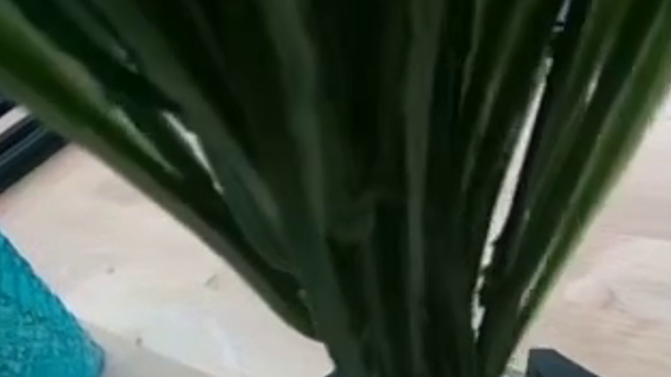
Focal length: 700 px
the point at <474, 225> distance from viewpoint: 7 centimetres
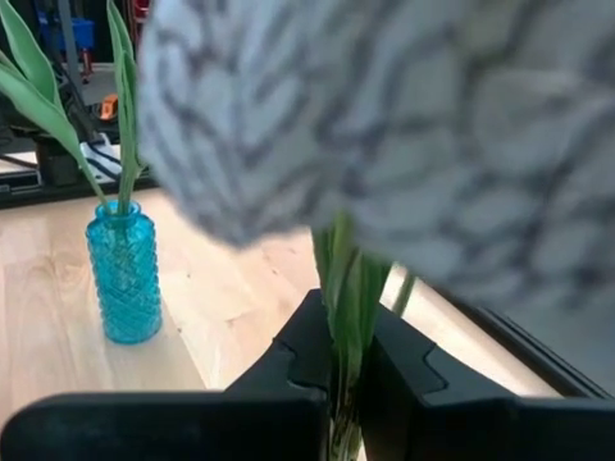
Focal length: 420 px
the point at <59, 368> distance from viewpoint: 35 centimetres
